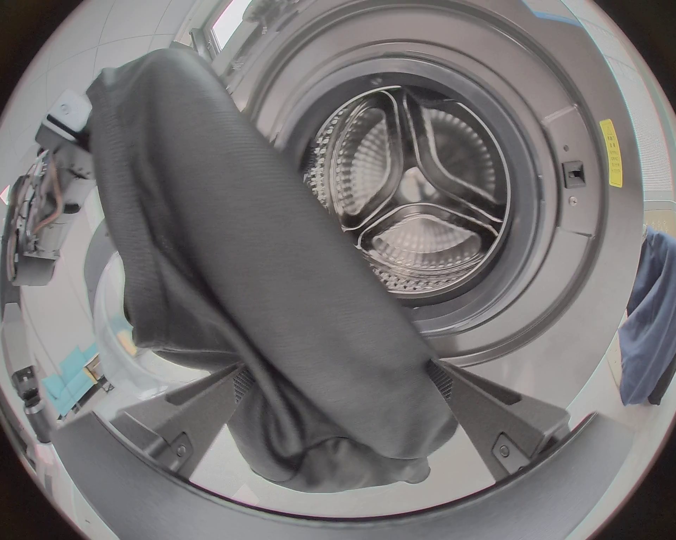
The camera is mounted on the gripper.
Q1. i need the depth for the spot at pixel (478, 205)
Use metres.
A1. 0.336 metres.

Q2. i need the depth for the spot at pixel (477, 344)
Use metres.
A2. 0.184 metres.

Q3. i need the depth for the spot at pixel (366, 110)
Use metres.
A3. 0.358 metres.

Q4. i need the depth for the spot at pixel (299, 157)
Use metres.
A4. 0.233 metres.

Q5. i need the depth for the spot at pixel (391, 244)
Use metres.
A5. 0.509 metres.

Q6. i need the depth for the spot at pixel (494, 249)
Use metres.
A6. 0.186 metres.

